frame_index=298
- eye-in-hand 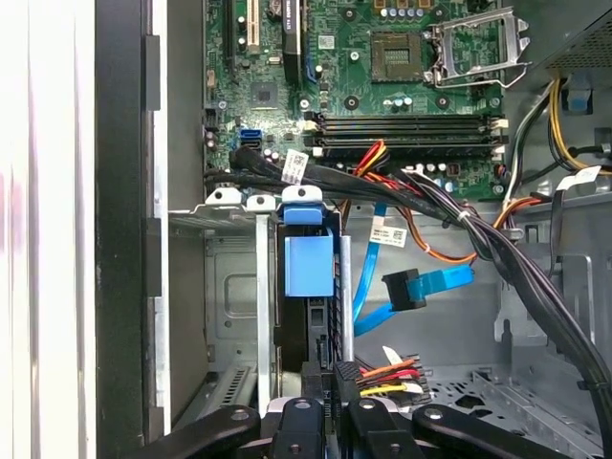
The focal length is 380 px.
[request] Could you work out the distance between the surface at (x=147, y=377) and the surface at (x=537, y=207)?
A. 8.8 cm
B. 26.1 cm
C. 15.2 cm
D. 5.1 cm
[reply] B. 26.1 cm
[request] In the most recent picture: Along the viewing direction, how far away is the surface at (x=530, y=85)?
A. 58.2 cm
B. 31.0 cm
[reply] B. 31.0 cm
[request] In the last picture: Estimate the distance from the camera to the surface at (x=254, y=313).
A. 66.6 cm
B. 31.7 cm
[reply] B. 31.7 cm
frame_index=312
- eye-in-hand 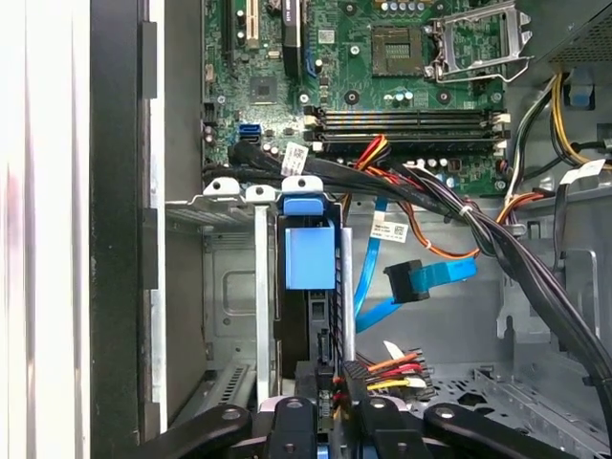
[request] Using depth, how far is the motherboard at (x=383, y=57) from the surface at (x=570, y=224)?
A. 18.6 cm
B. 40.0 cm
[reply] A. 18.6 cm
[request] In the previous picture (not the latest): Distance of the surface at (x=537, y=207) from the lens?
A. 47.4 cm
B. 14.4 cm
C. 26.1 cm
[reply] C. 26.1 cm
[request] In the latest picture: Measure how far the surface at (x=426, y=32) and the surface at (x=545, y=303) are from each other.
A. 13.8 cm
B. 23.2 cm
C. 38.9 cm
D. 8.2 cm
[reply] B. 23.2 cm
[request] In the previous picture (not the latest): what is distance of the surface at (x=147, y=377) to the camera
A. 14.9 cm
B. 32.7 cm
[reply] A. 14.9 cm
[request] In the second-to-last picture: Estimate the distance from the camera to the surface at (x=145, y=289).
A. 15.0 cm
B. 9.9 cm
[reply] A. 15.0 cm
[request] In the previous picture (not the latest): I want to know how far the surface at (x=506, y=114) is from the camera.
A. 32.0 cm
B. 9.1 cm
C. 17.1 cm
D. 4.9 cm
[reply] A. 32.0 cm
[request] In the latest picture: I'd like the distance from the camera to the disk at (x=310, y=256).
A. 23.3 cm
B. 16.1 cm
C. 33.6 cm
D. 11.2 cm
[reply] B. 16.1 cm
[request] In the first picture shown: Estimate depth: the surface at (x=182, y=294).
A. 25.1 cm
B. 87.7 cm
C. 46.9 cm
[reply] A. 25.1 cm
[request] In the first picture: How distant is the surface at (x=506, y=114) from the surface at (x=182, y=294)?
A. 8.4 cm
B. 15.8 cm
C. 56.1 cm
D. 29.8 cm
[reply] D. 29.8 cm
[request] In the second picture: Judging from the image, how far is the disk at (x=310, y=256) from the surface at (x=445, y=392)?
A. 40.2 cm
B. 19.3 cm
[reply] B. 19.3 cm
